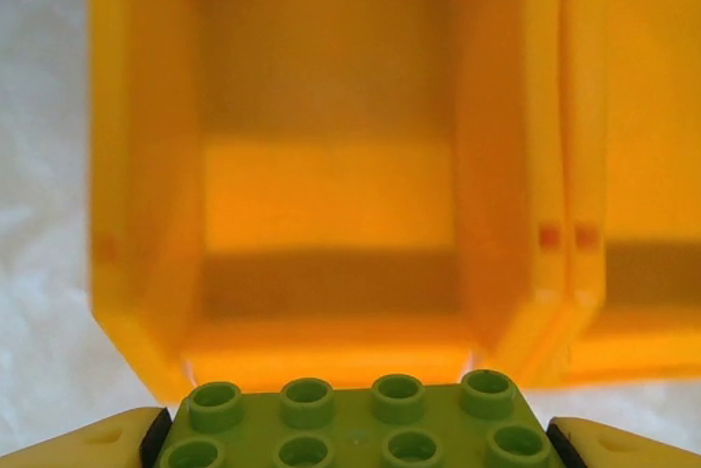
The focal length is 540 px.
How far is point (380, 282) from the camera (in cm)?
21.5
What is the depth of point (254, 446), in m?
0.08
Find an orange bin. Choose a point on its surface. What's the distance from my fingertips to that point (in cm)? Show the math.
Where the fingertips would meet: pixel (361, 444), depth: about 9.4 cm
Orange bin: pixel (328, 153), depth: about 21.2 cm
Forward = object depth - fingertip depth = 21.2 - 9.4 = 11.8 cm
Right of the fingertips: about -1.2 cm
Down from the fingertips: about -7.1 cm
Total distance = sqrt(forward^2 + right^2 + down^2) = sqrt(11.8^2 + (-1.2)^2 + (-7.1)^2) = 13.8 cm
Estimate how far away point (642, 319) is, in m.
0.20
